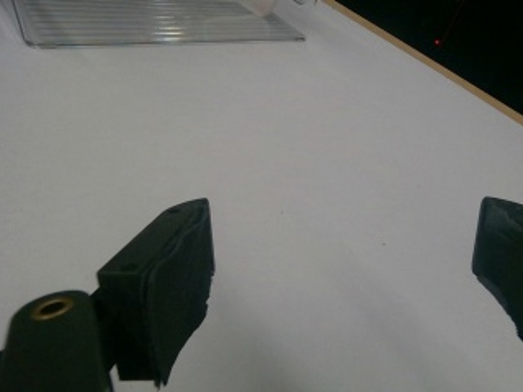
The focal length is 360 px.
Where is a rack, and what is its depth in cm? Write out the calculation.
Pixel: (147, 20)
Edge pixels: (18, 24), (286, 24)
Span in pixels = 286 - 18 = 268 px
Real span ≈ 24.3 cm
Depth = focal length × real span / span in pixels = 360 × 24.3 / 268 = 32.6 cm
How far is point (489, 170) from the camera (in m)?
0.294
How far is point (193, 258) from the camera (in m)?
0.078
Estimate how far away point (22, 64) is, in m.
0.221
